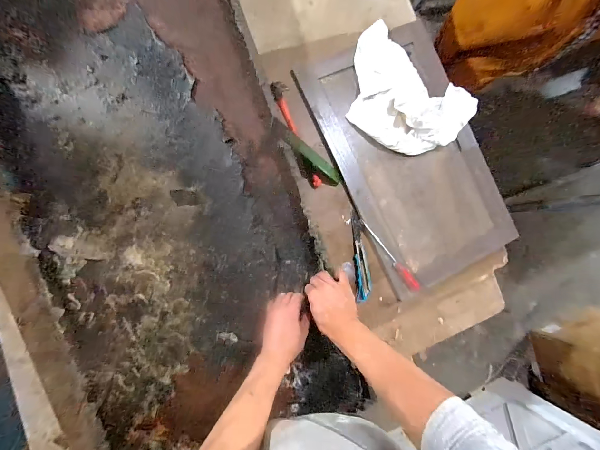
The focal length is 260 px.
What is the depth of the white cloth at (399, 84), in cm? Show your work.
Edges: (358, 37), (464, 126)
True size across the view ~ 34.5 cm
Size in the image = sqrt((464 - 358)**2 + (126 - 37)**2) = 138 px
Depth = focal length * true size / size in the image = 260 * 34.5 / 138 = 65.0 cm
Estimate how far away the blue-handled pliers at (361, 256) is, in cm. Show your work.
Edges: (354, 210), (363, 302)
True size across the view ~ 23.4 cm
Size in the image = sqrt((363 - 354)**2 + (302 - 210)**2) = 92 px
Depth = focal length * true size / size in the image = 260 * 23.4 / 92 = 66.1 cm
